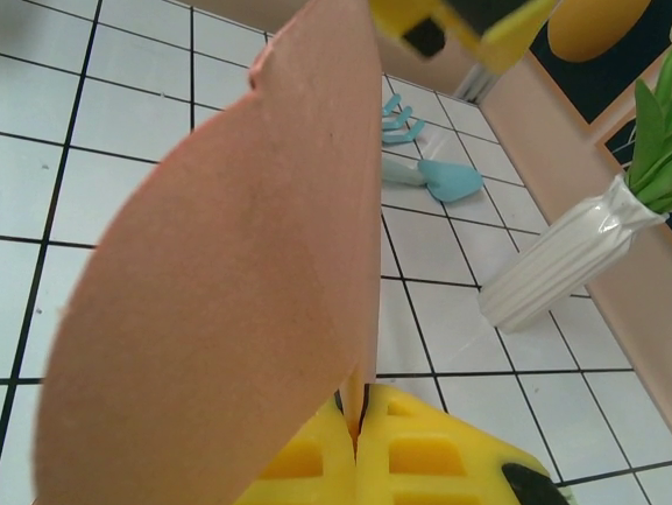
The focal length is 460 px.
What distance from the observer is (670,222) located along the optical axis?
0.547 meters

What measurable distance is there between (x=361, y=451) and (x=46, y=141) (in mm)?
400

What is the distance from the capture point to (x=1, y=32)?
420 mm

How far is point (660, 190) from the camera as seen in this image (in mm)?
333

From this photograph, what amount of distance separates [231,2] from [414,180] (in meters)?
0.372

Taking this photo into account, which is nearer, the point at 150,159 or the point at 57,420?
the point at 57,420

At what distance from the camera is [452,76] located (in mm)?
844

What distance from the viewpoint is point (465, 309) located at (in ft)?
1.526

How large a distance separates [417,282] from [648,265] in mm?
328

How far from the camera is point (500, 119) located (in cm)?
81.5

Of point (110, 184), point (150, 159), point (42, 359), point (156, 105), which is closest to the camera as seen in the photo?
point (42, 359)

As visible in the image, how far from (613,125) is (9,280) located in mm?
711

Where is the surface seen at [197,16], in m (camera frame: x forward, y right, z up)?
(0.585, -0.177, 0.301)

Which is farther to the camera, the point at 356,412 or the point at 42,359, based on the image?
the point at 42,359

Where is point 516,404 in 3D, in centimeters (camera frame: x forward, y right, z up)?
(41.6, 16.5, -13.8)

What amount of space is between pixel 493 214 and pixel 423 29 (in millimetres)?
399

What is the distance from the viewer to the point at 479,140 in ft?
2.395

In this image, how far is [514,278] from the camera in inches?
17.31

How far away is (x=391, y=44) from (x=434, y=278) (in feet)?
1.520

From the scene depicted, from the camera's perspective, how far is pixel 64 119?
0.390m

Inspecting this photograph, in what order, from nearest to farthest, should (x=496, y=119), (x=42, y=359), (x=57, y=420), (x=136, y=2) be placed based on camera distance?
(x=57, y=420) → (x=42, y=359) → (x=136, y=2) → (x=496, y=119)

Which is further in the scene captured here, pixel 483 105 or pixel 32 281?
pixel 483 105

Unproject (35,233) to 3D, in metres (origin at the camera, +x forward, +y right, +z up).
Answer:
(0.319, -0.207, 0.013)
